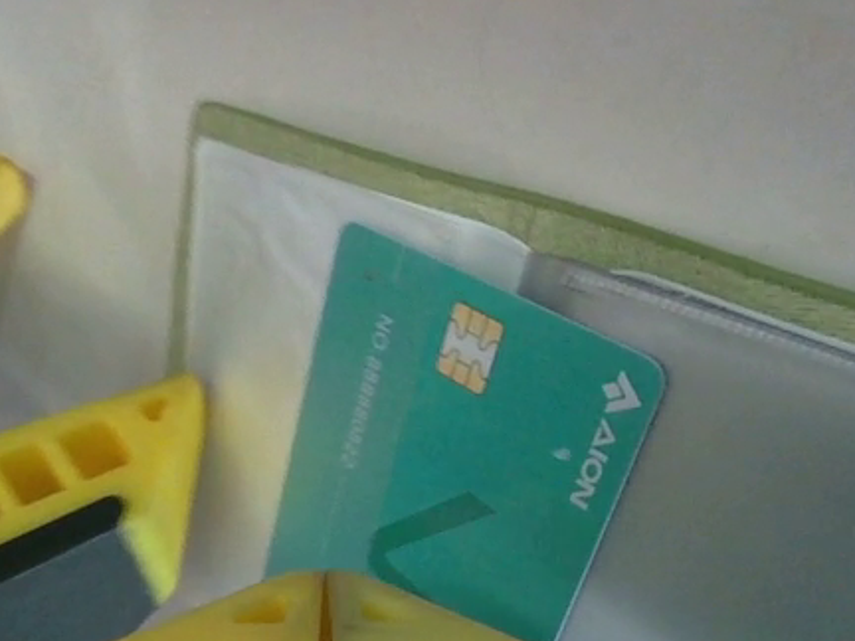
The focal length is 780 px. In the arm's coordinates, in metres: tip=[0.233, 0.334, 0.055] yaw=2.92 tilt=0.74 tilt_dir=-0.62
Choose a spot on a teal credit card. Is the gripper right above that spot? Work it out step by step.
Teal credit card: pixel (472, 424)
Where the gripper would land: (485, 504)
Offset right in the picture ≈ -0.003 m
Offset up in the picture ≈ 0.013 m
Picture right, in the arm's axes = (cos(yaw), sin(yaw)) = (cos(2.92), sin(2.92)) = (-0.976, 0.220)
Picture up, in the arm's axes = (-sin(yaw), cos(yaw)) = (-0.220, -0.976)
Move = offset right × picture right + offset up × picture up = -0.003 × (-0.976, 0.220) + 0.013 × (-0.220, -0.976) = (0.000, -0.013) m
New position = tip + move = (0.233, 0.334) + (0.000, -0.013) = (0.233, 0.321) m
Length of the move = √(0.000² + (-0.013)²) = 0.013 m
Lined up (within 0.02 m)? 0.013 < 0.02, so yes
